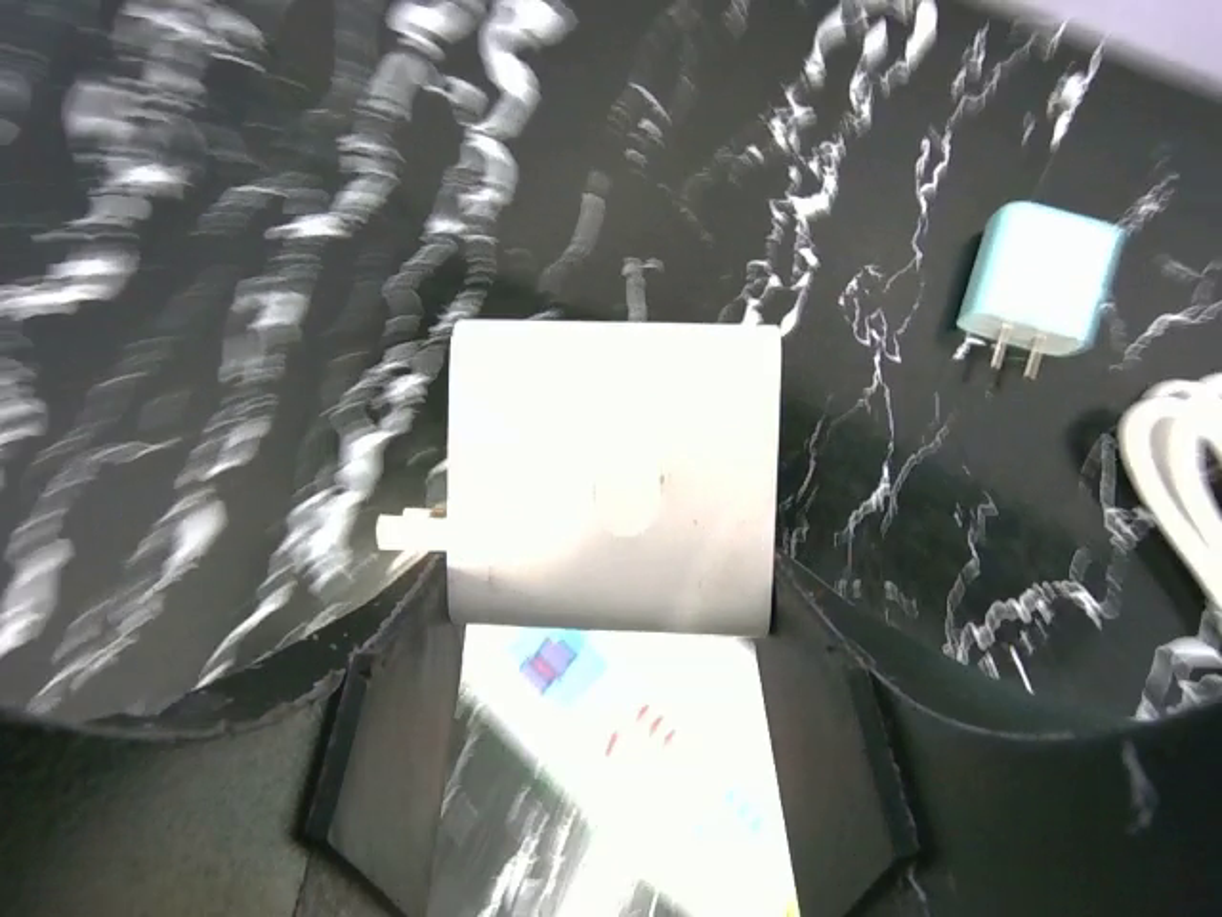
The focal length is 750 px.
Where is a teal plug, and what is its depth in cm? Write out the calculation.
Location: (1045, 262)
Opposite edges: (1020, 347), (1062, 210)
Size in the image = √((1062 - 1020)² + (347 - 210)²) = 143 px
True size ≈ 4.9 cm
Depth = focal length × true size / size in the image = 750 × 4.9 / 143 = 25.7 cm
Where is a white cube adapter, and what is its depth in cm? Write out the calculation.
Location: (613, 457)
Opposite edges: (450, 468), (776, 482)
Size in the image = √((776 - 450)² + (482 - 468)²) = 326 px
True size ≈ 5.5 cm
Depth = focal length × true size / size in the image = 750 × 5.5 / 326 = 12.7 cm
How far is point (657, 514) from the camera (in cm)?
12.4
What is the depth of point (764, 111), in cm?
30.1
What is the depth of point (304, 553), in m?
0.305
